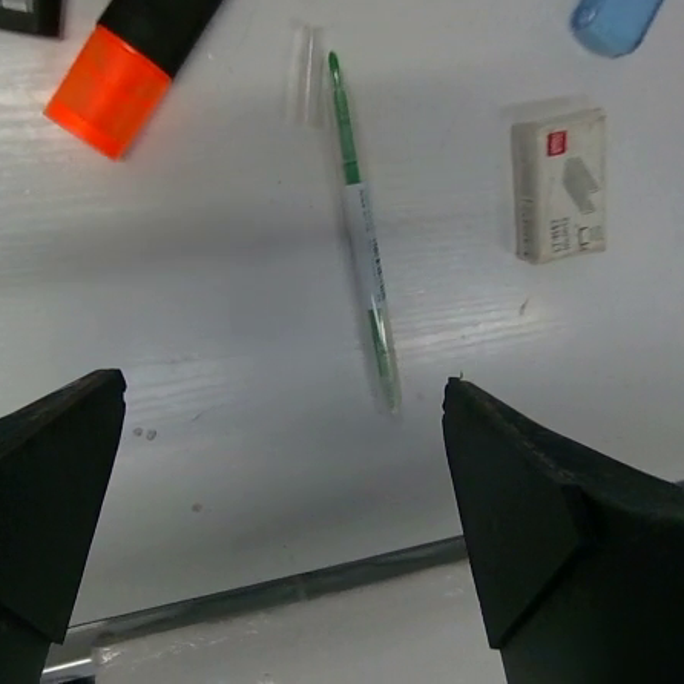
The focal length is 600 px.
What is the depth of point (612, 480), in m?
0.082
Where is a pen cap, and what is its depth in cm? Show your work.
Position in the image: (111, 92)
Opposite edges: (80, 136), (137, 51)
Size in pixels = √((137 − 80)² + (136 − 51)²) = 102 px
True size ≈ 3.1 cm
Distance from the camera = focal length × true size ÷ size in pixels = 600 × 3.1 ÷ 102 = 18.2 cm
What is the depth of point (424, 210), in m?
0.233
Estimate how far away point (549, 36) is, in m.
0.223
